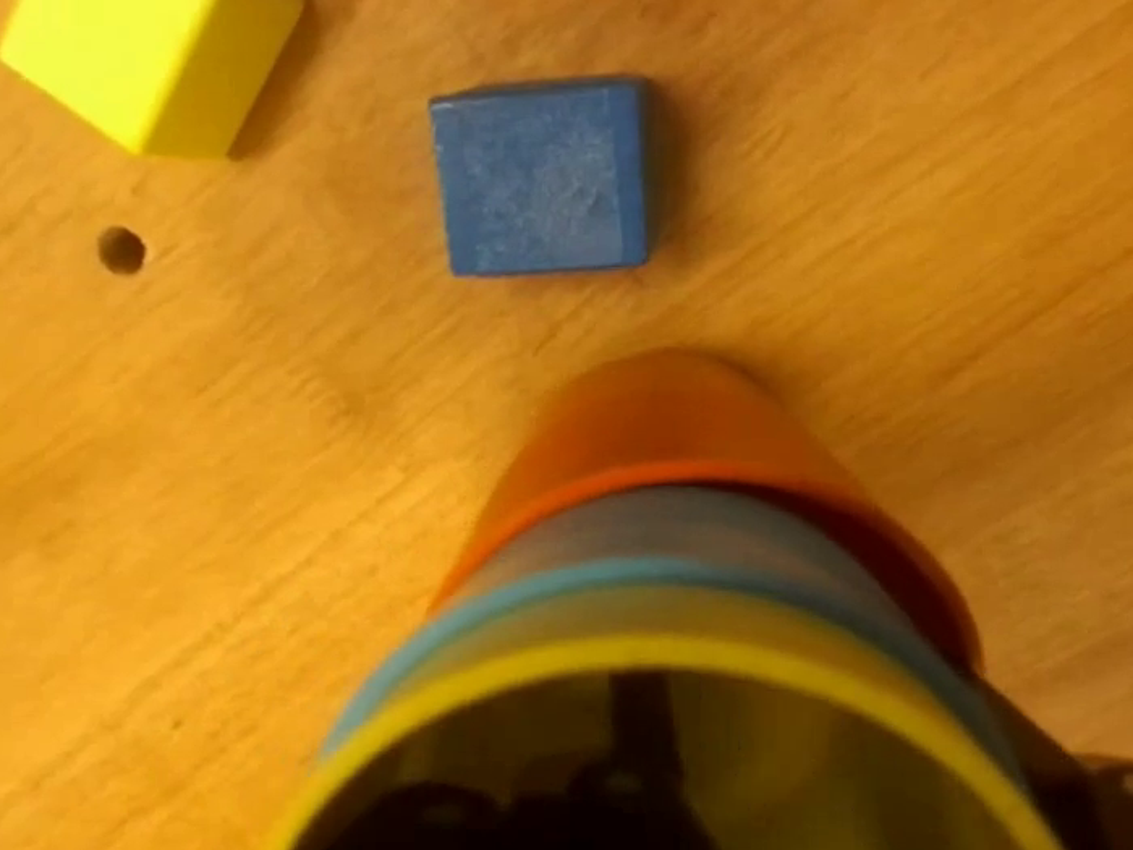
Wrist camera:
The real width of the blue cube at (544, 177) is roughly 3.5 cm.
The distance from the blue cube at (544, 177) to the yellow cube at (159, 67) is 6.6 cm.
